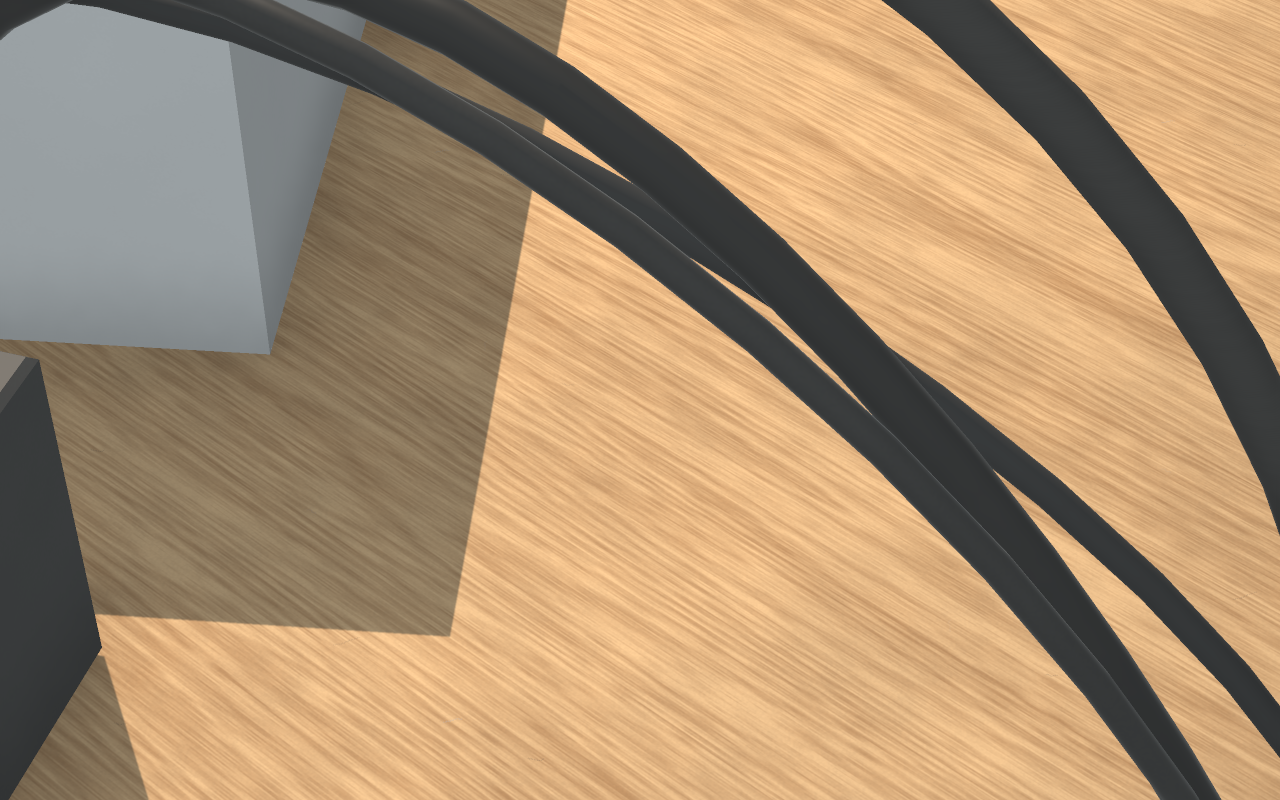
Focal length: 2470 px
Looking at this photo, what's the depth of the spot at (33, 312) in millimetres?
approximately 721 millimetres
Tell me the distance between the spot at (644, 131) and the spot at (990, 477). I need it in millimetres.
approximately 80 millimetres
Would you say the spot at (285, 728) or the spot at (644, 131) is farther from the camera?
the spot at (285, 728)
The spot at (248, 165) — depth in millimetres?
approximately 681 millimetres
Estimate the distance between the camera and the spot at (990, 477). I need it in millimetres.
approximately 402 millimetres
